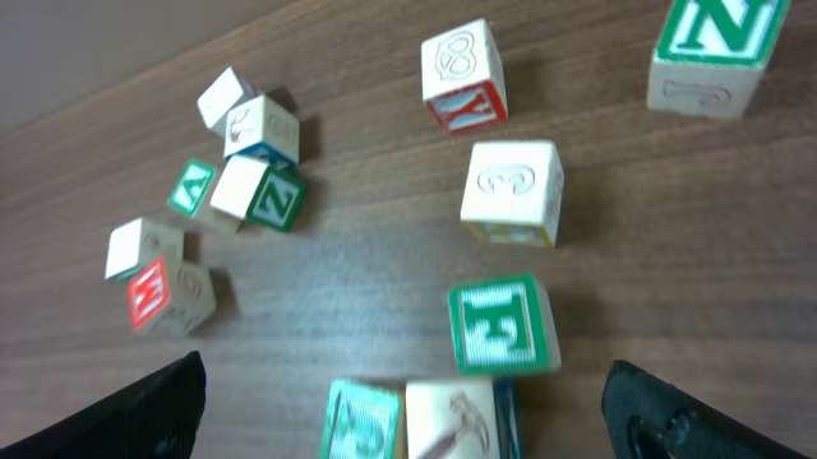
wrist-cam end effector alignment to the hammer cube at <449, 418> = 1.4 centimetres to the right, 3.8 centimetres down.
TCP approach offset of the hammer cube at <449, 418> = 2.2 centimetres.
